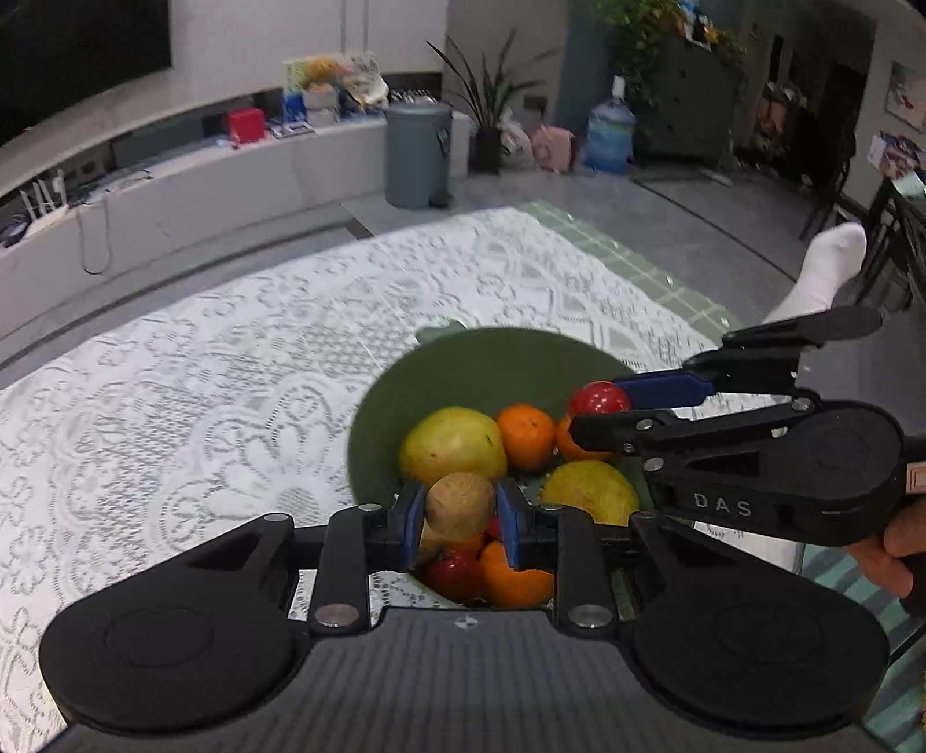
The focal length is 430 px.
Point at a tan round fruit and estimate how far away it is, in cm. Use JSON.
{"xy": [461, 500], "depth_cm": 14.3}
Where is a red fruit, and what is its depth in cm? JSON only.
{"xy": [599, 395], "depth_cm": 19.3}
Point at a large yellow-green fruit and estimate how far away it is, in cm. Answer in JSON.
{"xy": [458, 440], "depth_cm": 25.3}
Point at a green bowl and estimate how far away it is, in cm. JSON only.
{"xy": [490, 369], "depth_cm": 29.9}
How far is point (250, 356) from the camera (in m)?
0.371
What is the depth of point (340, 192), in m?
1.565
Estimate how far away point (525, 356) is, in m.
0.299
